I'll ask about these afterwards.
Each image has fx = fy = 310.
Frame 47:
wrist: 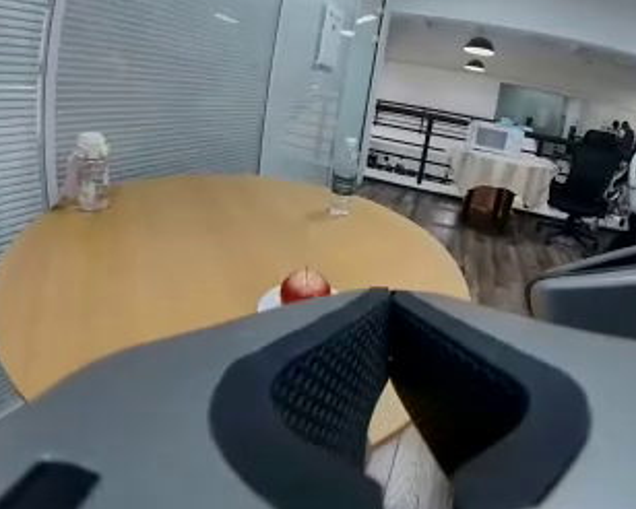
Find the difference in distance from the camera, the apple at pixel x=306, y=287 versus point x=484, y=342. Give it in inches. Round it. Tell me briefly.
Close to 16 inches.
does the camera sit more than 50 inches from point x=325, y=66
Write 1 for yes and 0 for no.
1
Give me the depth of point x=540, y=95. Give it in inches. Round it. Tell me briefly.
136 inches.
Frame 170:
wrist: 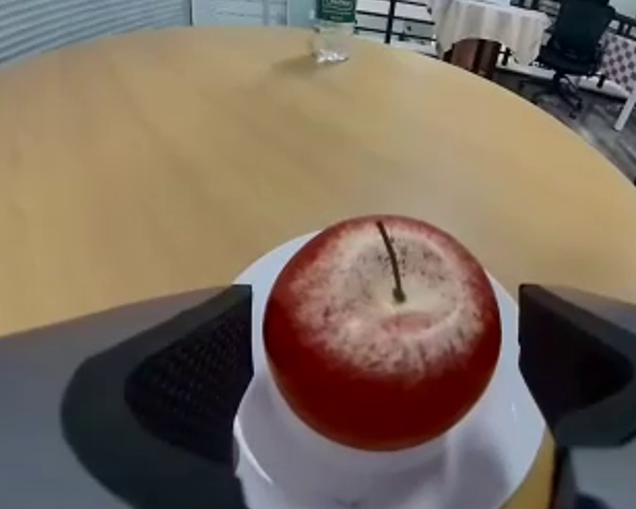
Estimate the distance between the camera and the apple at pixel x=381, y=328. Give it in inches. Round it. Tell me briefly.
That's 4 inches.
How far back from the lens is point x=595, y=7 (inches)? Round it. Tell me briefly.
That's 54 inches.
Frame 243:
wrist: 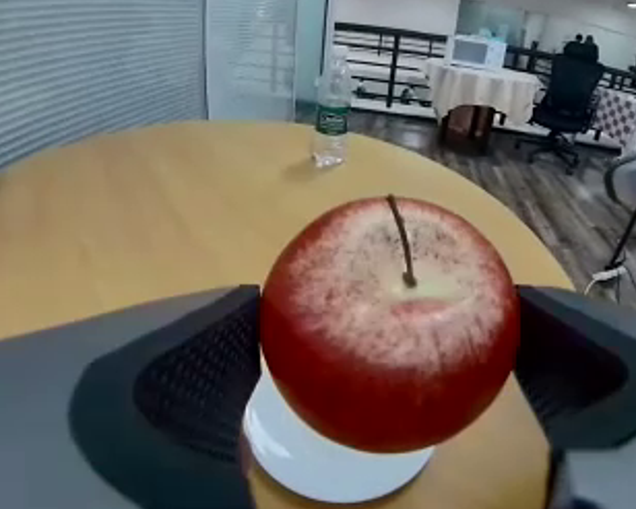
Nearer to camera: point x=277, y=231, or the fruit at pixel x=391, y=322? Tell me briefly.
That's the fruit at pixel x=391, y=322.
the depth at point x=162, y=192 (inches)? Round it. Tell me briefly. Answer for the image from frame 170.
The depth is 9 inches.
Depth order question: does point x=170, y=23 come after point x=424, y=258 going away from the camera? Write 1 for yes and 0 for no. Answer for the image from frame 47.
1
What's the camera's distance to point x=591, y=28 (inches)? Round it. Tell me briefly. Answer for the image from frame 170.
59 inches from the camera.
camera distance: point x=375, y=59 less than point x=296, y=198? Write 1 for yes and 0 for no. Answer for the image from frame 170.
0
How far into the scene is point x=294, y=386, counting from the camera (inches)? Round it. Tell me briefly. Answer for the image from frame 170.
It's roughly 4 inches from the lens.
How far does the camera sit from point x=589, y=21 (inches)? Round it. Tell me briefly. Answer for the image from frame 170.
It's roughly 58 inches from the lens.
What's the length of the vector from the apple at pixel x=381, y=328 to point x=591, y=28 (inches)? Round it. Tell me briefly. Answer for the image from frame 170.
Roughly 127 inches in a straight line.
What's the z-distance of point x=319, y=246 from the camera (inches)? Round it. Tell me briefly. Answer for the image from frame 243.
Roughly 3 inches.
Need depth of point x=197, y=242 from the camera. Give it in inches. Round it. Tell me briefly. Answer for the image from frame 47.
It's about 28 inches away.
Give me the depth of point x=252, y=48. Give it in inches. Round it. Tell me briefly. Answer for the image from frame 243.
Its depth is about 57 inches.
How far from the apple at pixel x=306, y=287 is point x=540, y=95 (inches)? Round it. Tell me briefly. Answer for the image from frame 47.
~197 inches
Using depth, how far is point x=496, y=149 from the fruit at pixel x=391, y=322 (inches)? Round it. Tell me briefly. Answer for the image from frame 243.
It's about 122 inches.
